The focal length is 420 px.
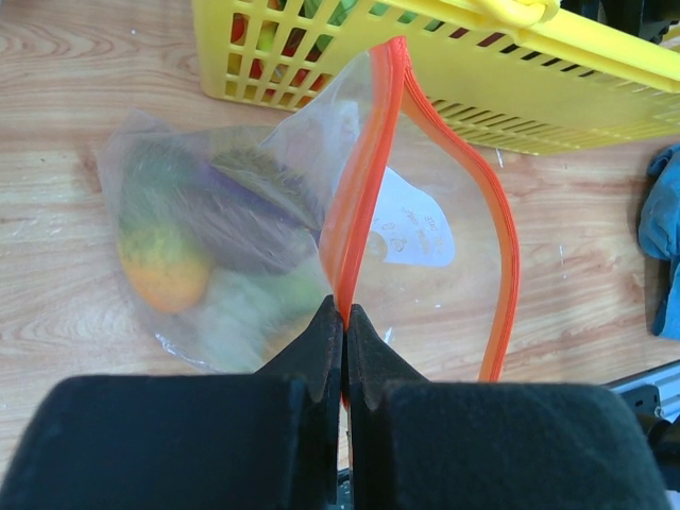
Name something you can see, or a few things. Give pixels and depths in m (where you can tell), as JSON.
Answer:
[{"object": "yellow basket", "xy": [553, 85], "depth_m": 0.267}, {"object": "white label", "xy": [409, 228]}, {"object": "zipper", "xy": [361, 181]}, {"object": "zip-top bag", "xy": [213, 255], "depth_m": 0.335}]

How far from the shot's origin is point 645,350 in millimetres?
566

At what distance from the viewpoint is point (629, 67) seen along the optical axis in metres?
0.22

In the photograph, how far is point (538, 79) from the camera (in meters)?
0.26

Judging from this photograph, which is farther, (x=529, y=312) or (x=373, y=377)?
(x=529, y=312)

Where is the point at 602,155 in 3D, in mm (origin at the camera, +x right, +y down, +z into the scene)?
(338, -136, 541)

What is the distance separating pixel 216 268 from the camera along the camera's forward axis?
1.106 feet

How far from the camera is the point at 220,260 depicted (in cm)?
33.7

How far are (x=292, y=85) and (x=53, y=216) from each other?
0.20 m

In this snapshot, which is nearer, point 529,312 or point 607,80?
point 607,80

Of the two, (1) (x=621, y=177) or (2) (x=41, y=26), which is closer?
(2) (x=41, y=26)

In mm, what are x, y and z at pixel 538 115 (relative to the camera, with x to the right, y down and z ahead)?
(153, -115, 329)

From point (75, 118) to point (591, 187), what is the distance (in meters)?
0.57

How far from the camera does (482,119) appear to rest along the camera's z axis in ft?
1.17

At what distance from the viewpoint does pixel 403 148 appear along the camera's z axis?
420mm

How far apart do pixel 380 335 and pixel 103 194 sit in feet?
0.88

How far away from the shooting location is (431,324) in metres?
0.43

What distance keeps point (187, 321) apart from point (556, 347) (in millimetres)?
421
